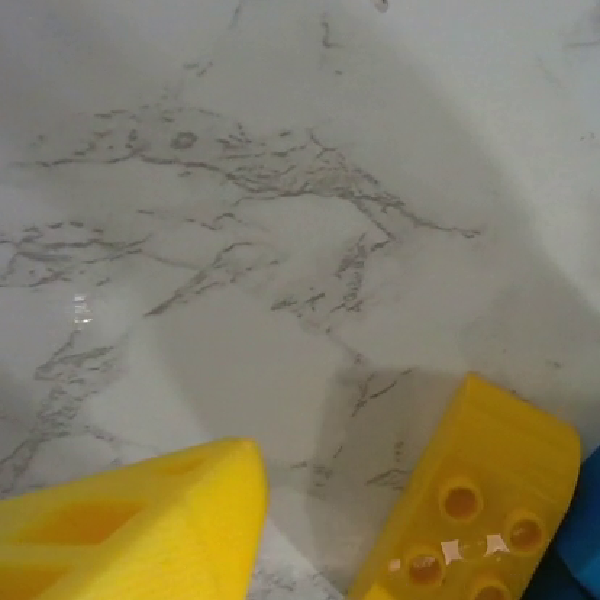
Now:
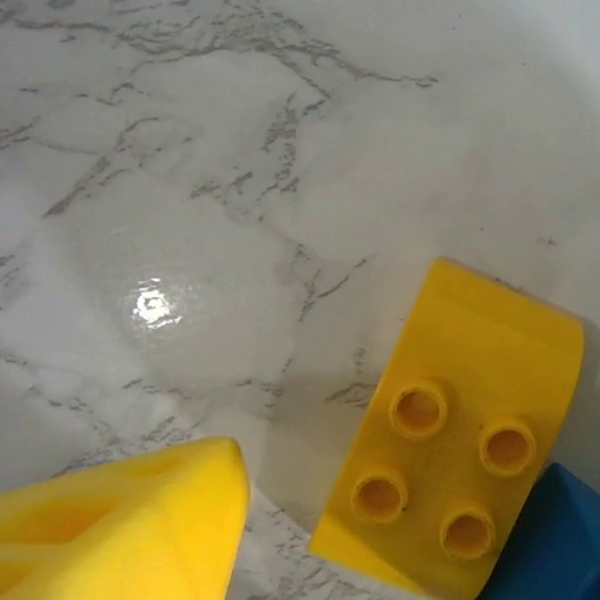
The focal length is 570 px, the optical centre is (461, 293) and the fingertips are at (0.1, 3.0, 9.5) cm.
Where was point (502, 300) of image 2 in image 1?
[519, 412]
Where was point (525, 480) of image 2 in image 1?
[535, 559]
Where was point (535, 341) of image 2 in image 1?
[546, 447]
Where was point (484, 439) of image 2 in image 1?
[509, 527]
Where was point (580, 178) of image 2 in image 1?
[582, 317]
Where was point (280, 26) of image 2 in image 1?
[359, 179]
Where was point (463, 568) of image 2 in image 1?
out of view
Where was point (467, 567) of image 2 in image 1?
out of view
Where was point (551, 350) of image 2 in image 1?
[558, 455]
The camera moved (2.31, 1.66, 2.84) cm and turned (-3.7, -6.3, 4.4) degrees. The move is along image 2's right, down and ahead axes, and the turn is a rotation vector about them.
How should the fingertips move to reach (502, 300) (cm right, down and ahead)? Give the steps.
Match in image 1: (519, 412)
Lens distortion: small
With the camera's turn undone = (519, 412) rotated by (3.7, 6.3, -4.4) degrees = (590, 369)
Shift in x = 590 - 502 = 88 px
Pixels from centre = 590 - 461 = 129 px
Depth = (focal length × move right - pixels from centre × move ahead) / shift = (570 × 2.31 - 129 × 2.84) / 88 = (1316.7 - 366.36) / 88 = 950.34 / 88 = 10.8 cm
Right of the camera = (x - centre x) × depth / focal length = (502 - 461) × 10.8 / 570 = 0.8 cm
Down from the camera = (y - centre y) × depth / focal length = (300 - 293) × 10.8 / 570 = 0.1 cm
From the fingertips = (right, down, depth) - fingertips = (0.8, 0.1, 10.8) - (0.1, 3.0, 9.5) = (0.7, -2.9, 1.3) cm
Would closing now pinch that exact spot? no
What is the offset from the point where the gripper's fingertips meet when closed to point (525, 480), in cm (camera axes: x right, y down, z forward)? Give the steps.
Match in image 1: (535, 559)
Lens distortion: small
With the camera's turn undone = (535, 559) rotated by (3.7, 6.3, -4.4) degrees = (616, 512)
Shift in x = 616 - 525 = 91 px
Pixels from centre = 616 - 461 = 155 px
Depth = (focal length × move right - pixels from centre × move ahead) / shift = (570 × 2.31 - 155 × 2.84) / 91 = (1316.7 - 440.2) / 91 = 876.5 / 91 = 9.6 cm
Right of the camera = (x - centre x) × depth / focal length = (525 - 461) × 9.6 / 570 = 1.1 cm
Down from the camera = (y - centre y) × depth / focal length = (480 - 293) × 9.6 / 570 = 3.1 cm
From the fingertips = (right, down, depth) - fingertips = (1.1, 3.1, 9.6) - (0.1, 3.0, 9.5) = (1.0, 0.1, 0.1) cm
Would closing now pinch that exact spot? yes
